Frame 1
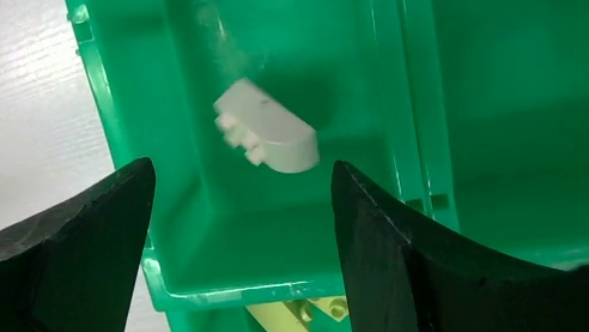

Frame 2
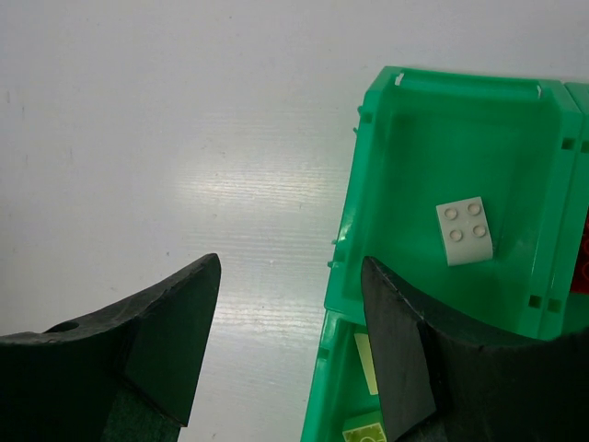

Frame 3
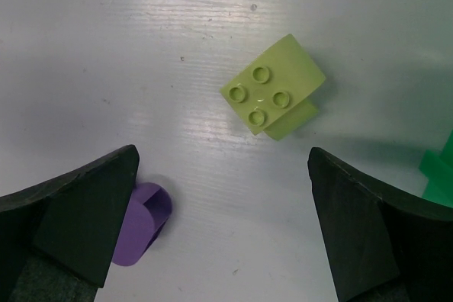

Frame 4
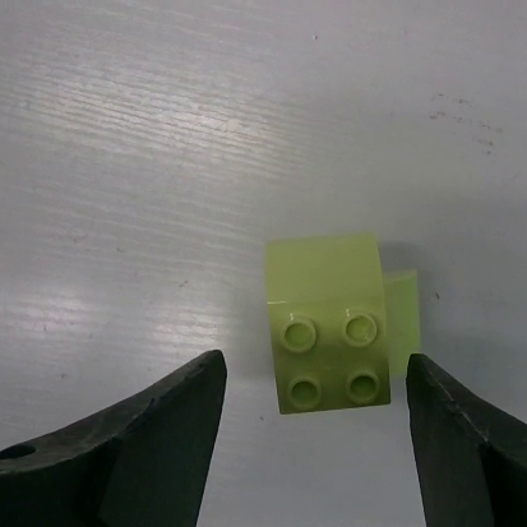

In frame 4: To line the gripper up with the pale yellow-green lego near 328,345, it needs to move 0.5 centimetres right.
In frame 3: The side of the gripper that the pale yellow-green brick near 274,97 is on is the right.
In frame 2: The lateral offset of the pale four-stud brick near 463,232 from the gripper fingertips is 12.0 centimetres right.
